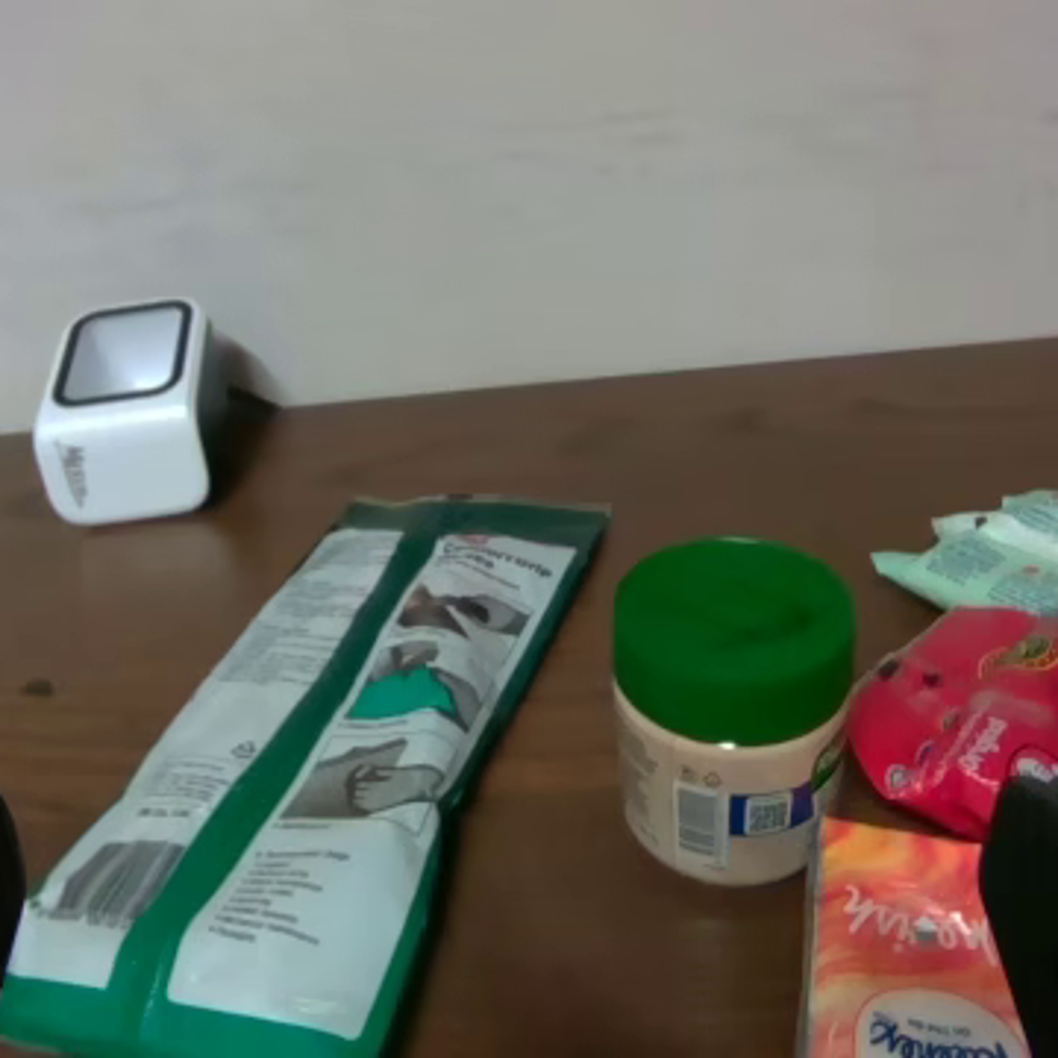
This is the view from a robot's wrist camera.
Is the green-lidded jar more than 10 cm in width? Yes or no?
no

I need the length of the green-lidded jar. Answer in cm. Digits only.
9.9

